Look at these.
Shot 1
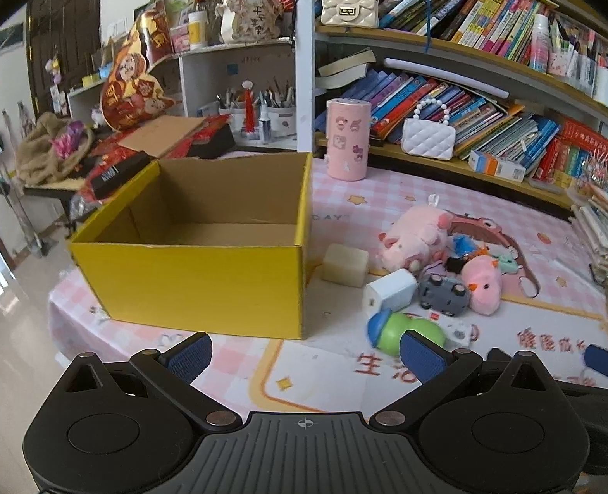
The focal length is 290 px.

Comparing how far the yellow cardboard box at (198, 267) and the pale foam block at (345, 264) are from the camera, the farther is the pale foam block.
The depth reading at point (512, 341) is 26.3 cm.
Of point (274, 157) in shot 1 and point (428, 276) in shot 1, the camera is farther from point (274, 157) in shot 1.
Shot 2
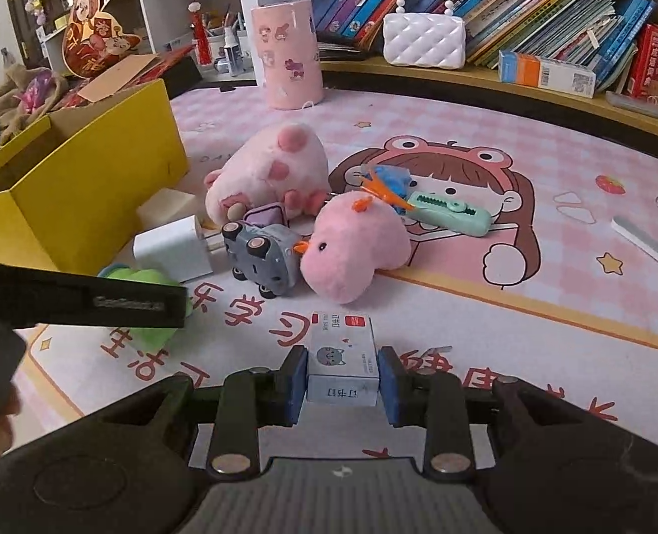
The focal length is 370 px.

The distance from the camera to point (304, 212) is 30.2 cm.
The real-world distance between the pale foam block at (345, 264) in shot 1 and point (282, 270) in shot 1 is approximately 12.7 cm.
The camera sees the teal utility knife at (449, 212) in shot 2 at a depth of 27.4 cm.
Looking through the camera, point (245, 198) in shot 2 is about 27.6 cm away.
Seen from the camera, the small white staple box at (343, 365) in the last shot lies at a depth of 12.3 cm.
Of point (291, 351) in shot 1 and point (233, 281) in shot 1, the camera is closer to point (233, 281) in shot 1.
